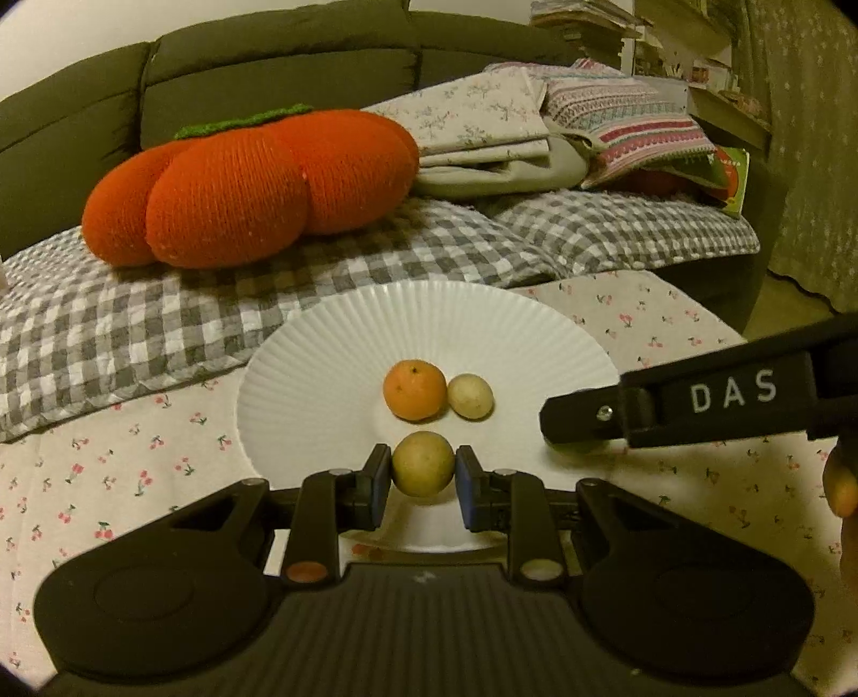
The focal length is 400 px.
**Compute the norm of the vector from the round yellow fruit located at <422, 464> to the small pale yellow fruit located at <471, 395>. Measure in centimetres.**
9 centimetres

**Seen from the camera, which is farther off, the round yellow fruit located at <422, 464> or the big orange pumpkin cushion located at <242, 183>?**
the big orange pumpkin cushion

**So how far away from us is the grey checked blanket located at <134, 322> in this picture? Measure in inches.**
10 inches

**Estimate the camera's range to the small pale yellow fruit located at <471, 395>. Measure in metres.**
0.23 metres

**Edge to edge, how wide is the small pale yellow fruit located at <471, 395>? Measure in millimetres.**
27 millimetres

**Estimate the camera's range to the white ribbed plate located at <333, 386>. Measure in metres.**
0.24 metres

